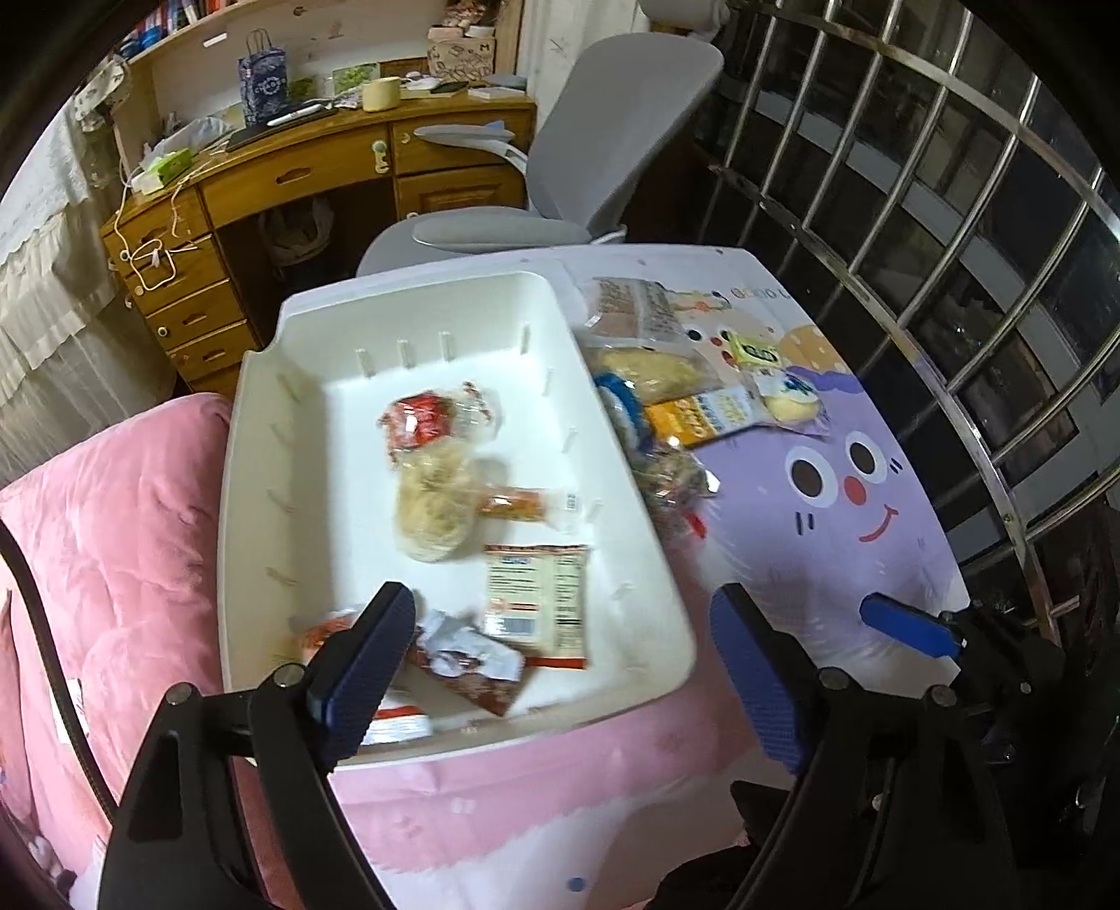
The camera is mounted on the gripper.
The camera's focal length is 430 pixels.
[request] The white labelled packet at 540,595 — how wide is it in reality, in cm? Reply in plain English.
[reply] The span of the white labelled packet at 540,595 from edge to edge is 6.5 cm.
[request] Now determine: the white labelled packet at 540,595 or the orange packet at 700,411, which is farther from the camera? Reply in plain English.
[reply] Between the white labelled packet at 540,595 and the orange packet at 700,411, the one lying at greater depth is the orange packet.
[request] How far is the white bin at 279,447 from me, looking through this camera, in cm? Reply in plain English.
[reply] From where the picture was taken, the white bin at 279,447 is about 29.5 cm away.
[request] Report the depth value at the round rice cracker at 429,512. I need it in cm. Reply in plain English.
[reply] The round rice cracker at 429,512 has a depth from the camera of 26.0 cm.
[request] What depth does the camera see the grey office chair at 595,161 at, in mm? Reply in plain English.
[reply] The z-distance from the camera to the grey office chair at 595,161 is 572 mm.
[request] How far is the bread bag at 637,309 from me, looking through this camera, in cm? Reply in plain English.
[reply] In this image, the depth of the bread bag at 637,309 is roughly 36.5 cm.
